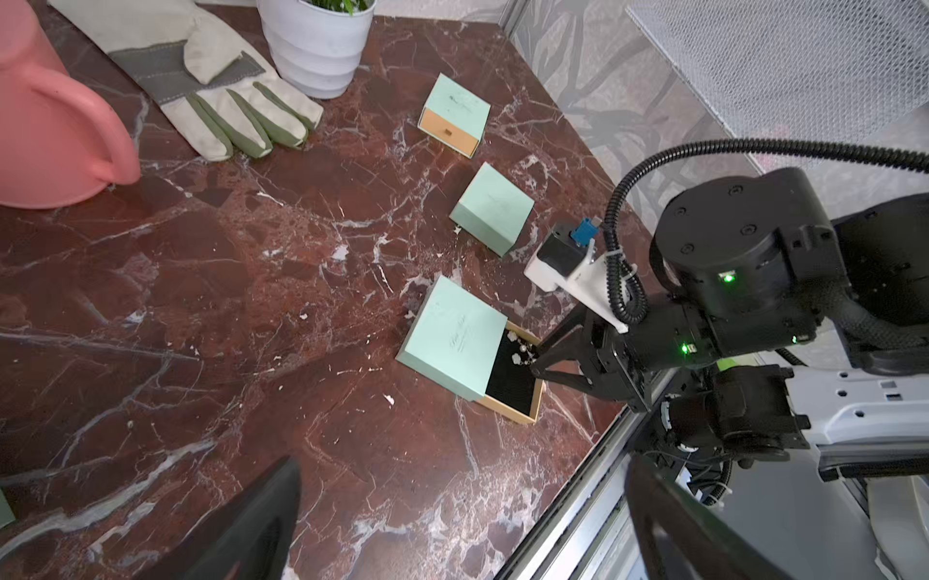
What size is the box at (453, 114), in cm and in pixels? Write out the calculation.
True size: about 9.2 cm
Edges: (427, 99), (483, 132)
Size in pixels = sqrt((483 - 427)^2 + (132 - 99)^2) = 65 px
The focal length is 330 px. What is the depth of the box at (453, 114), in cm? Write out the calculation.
Distance from the camera = focal length * true size / size in pixels = 330 * 9.2 / 65 = 46.7 cm
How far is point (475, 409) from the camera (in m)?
0.355
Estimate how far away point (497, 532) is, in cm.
31.5
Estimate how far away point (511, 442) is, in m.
0.357
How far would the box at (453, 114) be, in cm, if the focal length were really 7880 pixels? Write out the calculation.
Distance from the camera = focal length * true size / size in pixels = 7880 * 9.2 / 65 = 1115.3 cm
